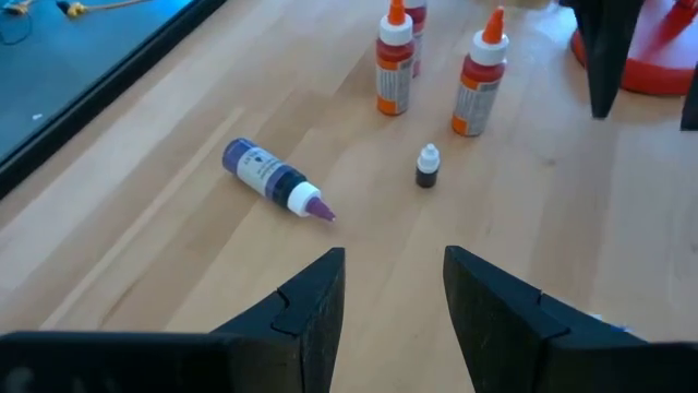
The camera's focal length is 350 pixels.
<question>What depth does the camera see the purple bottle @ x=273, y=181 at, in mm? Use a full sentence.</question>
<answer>The purple bottle @ x=273, y=181 is at a depth of 300 mm.</answer>
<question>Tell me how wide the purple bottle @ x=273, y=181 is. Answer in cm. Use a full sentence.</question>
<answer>Edge to edge, the purple bottle @ x=273, y=181 spans 3 cm.</answer>
